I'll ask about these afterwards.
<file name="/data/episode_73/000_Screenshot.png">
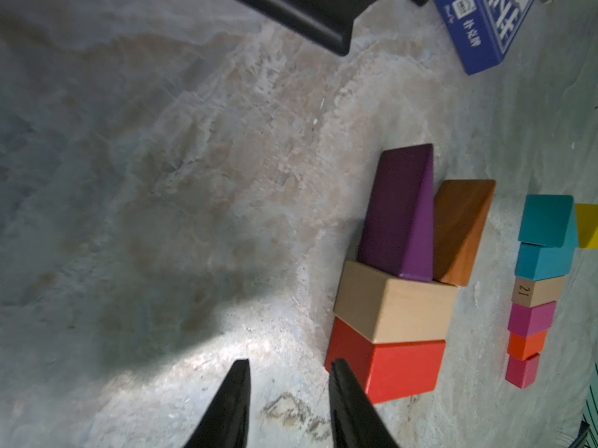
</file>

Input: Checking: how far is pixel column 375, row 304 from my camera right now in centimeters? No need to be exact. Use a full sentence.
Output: The camera is separated from pixel column 375, row 304 by 12 centimetres.
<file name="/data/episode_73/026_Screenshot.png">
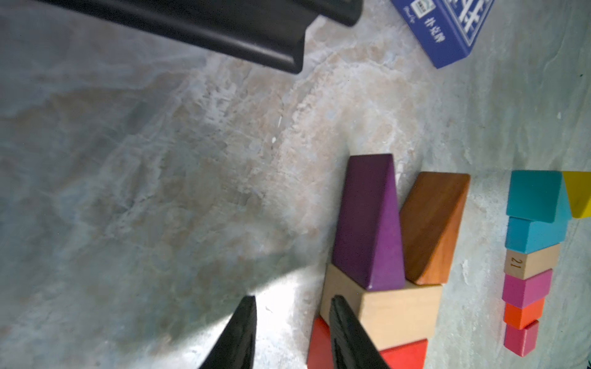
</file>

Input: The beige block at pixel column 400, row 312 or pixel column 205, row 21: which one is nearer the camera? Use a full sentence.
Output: Measured from the camera, the closer of the beige block at pixel column 400, row 312 and pixel column 205, row 21 is pixel column 205, row 21.
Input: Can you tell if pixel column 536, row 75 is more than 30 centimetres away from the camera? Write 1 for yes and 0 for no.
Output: 0
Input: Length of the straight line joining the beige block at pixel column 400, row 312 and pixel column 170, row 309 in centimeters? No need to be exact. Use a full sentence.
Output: A straight line from the beige block at pixel column 400, row 312 to pixel column 170, row 309 would be 11 centimetres long.
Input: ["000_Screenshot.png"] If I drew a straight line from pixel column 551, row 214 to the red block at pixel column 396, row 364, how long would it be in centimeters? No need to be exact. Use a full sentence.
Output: The direct distance between pixel column 551, row 214 and the red block at pixel column 396, row 364 works out to 20 centimetres.
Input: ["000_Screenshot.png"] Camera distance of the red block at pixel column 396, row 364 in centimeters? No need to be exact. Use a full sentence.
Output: The range from the camera to the red block at pixel column 396, row 364 is 12 centimetres.
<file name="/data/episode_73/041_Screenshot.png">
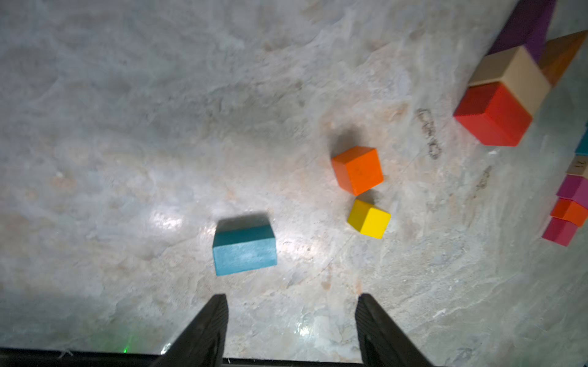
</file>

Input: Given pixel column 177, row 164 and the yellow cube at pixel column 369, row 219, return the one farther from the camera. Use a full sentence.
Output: Given pixel column 177, row 164 and the yellow cube at pixel column 369, row 219, the farther one from the lens is the yellow cube at pixel column 369, row 219.
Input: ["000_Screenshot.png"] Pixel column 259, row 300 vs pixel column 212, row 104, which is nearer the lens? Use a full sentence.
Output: In the depth comparison of pixel column 259, row 300 and pixel column 212, row 104, the closer one is pixel column 212, row 104.
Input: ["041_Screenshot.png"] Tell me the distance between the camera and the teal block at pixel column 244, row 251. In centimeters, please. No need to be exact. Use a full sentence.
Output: The teal block at pixel column 244, row 251 appears at a camera distance of 17 centimetres.
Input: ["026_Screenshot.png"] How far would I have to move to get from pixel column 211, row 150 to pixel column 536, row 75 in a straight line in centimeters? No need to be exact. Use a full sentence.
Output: Measured in 3D, the distance from pixel column 211, row 150 to pixel column 536, row 75 is 28 centimetres.
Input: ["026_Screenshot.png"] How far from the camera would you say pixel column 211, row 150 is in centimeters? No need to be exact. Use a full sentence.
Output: From where the picture was taken, pixel column 211, row 150 is about 9 centimetres away.
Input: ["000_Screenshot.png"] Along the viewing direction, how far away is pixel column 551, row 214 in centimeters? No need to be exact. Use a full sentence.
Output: From where the picture was taken, pixel column 551, row 214 is about 22 centimetres away.
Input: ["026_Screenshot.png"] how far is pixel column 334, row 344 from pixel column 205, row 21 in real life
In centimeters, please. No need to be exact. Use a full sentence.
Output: The direct distance between pixel column 205, row 21 and pixel column 334, row 344 works out to 13 centimetres.
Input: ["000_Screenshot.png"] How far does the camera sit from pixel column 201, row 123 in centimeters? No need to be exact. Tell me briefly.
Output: Pixel column 201, row 123 sits 9 centimetres from the camera.
